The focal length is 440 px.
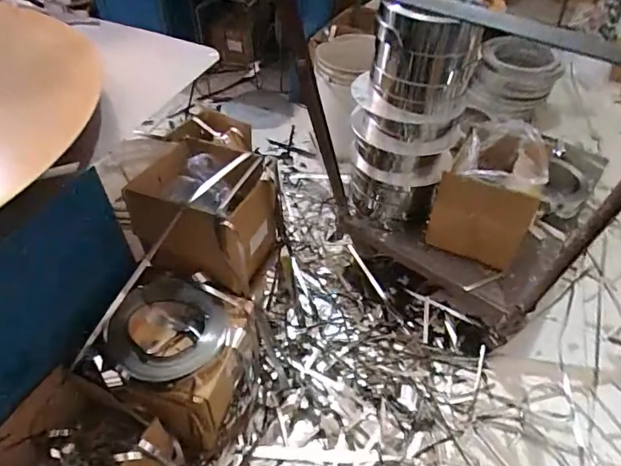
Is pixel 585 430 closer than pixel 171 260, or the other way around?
pixel 171 260

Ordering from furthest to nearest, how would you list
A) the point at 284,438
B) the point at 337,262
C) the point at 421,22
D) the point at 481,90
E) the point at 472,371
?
the point at 481,90
the point at 337,262
the point at 472,371
the point at 284,438
the point at 421,22

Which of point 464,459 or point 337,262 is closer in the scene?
point 464,459

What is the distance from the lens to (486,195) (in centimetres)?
114.6

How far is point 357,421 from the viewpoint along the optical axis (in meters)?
1.088

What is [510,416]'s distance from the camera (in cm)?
113.6

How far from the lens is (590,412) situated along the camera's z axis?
45.73 inches

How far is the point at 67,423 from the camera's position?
890mm

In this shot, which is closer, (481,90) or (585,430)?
(585,430)

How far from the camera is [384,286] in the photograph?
57.24 inches

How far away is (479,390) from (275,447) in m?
0.557

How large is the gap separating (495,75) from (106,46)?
168.8 centimetres

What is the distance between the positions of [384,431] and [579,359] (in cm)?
63.2

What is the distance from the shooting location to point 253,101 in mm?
1978

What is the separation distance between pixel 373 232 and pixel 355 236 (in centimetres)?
6.3

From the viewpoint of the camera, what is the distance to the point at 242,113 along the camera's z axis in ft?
6.668

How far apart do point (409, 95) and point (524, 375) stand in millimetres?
826

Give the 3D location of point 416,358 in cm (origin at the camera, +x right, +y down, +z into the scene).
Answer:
(29.5, 34.7, 122.4)

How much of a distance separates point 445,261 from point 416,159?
36.6 centimetres

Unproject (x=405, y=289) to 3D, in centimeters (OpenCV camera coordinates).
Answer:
(30.6, 18.0, 141.8)

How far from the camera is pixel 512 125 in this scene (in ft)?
3.936

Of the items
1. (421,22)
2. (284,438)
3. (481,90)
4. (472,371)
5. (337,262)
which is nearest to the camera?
(421,22)

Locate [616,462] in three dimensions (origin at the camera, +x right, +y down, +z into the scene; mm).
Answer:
(750, 561, 1079)
